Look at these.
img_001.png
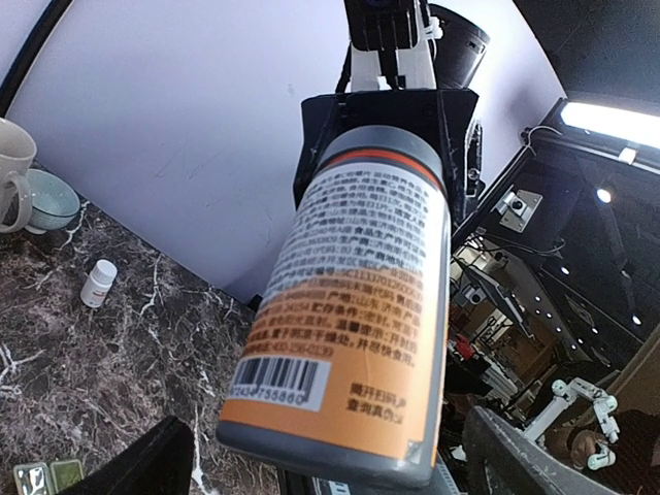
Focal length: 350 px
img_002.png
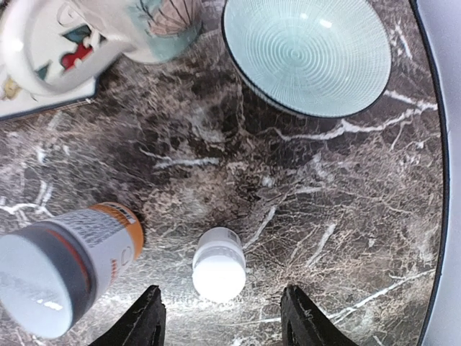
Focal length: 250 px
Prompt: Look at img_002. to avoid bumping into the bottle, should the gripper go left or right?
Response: right

